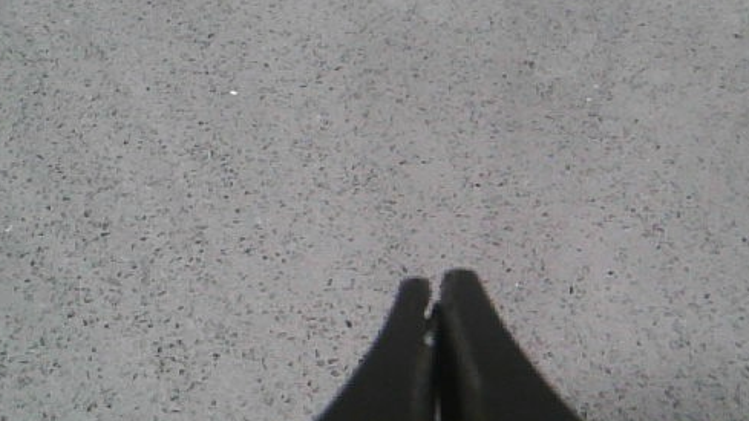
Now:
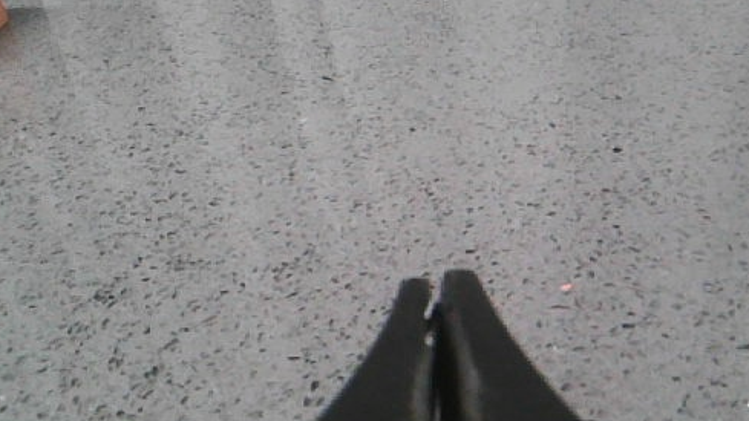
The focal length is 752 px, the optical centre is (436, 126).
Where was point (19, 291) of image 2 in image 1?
out of view
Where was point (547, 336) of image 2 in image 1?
out of view
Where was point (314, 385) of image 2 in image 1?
out of view
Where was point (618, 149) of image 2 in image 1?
hidden
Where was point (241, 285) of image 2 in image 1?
out of view
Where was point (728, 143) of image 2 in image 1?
hidden
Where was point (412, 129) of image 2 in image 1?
[216, 355]
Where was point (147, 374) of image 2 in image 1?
out of view
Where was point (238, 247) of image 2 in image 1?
out of view
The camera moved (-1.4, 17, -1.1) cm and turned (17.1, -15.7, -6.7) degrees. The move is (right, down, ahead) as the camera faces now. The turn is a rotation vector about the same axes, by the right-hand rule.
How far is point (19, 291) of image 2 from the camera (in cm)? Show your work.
Match in image 1: out of view, so can't triangulate
Estimated depth ≈ 22.1 cm
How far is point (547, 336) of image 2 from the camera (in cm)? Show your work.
Match in image 1: out of view, so can't triangulate
Estimated depth ≈ 19.7 cm
